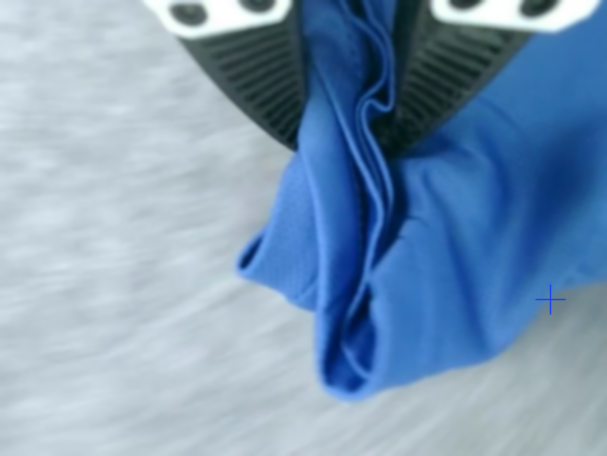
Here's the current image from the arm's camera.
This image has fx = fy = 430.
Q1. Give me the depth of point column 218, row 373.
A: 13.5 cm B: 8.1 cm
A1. A: 13.5 cm

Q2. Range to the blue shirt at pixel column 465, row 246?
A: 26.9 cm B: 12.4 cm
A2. B: 12.4 cm

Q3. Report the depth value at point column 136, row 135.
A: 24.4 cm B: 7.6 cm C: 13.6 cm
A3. C: 13.6 cm

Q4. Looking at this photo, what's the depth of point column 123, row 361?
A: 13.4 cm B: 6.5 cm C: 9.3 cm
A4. A: 13.4 cm

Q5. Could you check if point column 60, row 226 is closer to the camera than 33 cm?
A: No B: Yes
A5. B: Yes

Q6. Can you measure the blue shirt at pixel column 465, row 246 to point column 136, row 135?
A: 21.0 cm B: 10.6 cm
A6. B: 10.6 cm

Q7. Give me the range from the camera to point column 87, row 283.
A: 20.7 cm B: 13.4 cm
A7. B: 13.4 cm

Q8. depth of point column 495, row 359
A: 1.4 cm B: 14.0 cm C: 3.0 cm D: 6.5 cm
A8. B: 14.0 cm

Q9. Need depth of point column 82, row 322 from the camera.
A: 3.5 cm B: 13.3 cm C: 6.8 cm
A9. B: 13.3 cm

